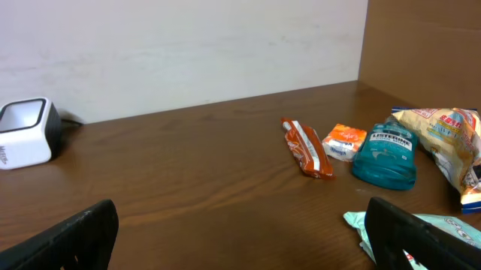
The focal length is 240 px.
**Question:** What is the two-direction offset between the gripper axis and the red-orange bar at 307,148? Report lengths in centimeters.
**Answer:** You'd move 11.0cm right and 11.4cm down.

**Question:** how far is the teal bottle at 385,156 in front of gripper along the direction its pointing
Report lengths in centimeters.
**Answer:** Still 22.6cm.

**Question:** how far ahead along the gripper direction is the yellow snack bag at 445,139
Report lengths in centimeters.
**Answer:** Roughly 25.1cm.

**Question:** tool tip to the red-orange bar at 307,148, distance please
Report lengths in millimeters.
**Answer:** Estimated at 322mm.

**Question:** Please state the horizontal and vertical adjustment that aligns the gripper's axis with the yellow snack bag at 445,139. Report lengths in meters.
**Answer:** Move 0.304m right and 0.084m down.

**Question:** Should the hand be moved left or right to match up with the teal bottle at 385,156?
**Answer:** Right for the teal bottle at 385,156.

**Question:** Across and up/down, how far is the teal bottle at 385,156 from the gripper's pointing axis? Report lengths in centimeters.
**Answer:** Move the gripper 20.5cm right and 9.8cm down.

